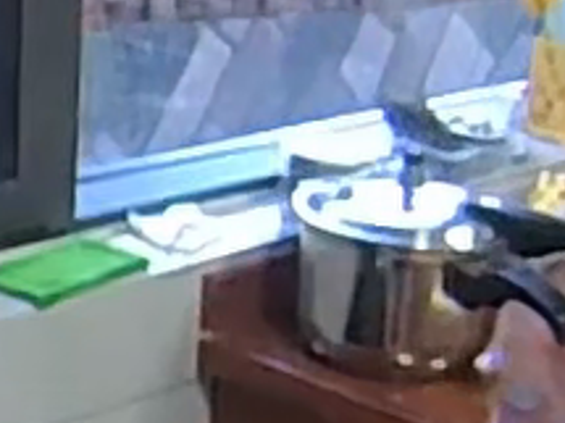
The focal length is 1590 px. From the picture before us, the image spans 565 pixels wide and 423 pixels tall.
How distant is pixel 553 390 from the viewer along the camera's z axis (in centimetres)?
226.1

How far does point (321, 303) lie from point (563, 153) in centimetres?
56.5

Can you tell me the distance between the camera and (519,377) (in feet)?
7.510

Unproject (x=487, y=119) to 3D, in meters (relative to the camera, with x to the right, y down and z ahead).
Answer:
(0.238, -0.107, 1.918)

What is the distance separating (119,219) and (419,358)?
1.070 feet

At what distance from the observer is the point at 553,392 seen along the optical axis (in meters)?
2.264

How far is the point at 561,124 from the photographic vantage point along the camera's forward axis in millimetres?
2090

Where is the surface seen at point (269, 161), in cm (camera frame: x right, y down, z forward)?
(-1.5, -5.3, 171.7)

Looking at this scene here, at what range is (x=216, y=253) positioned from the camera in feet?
5.074

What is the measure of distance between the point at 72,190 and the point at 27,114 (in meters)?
0.131

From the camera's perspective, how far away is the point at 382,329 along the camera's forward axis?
151.2cm

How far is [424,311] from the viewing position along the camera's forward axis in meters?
1.486

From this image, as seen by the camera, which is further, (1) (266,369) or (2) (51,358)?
(1) (266,369)

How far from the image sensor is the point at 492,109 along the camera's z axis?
1.972 m

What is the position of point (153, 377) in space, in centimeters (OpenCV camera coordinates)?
(-12.2, 15.8, 150.7)

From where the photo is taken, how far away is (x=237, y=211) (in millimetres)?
1657

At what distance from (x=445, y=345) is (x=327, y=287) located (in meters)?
0.122

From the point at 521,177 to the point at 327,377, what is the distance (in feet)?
1.533

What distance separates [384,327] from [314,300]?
0.239 ft
